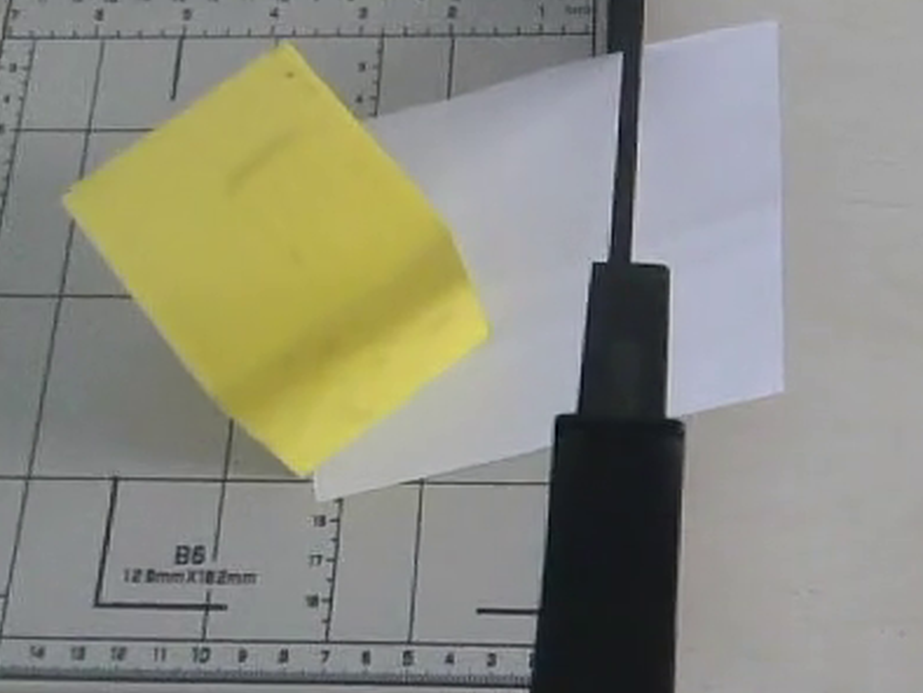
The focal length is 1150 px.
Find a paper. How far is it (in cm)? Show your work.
Position in the image: (282, 251)
Edge pixels: (178, 116), (400, 404)
Apparent span = sqrt((400 - 178)^2 + (404 - 116)^2) = 364 px
True span: about 8.2 cm
Distance from the camera = focal length * true span / apparent span = 1150 * 8.2 / 364 = 25.9 cm
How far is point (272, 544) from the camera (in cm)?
28.8
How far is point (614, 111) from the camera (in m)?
0.317
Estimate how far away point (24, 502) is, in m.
0.295
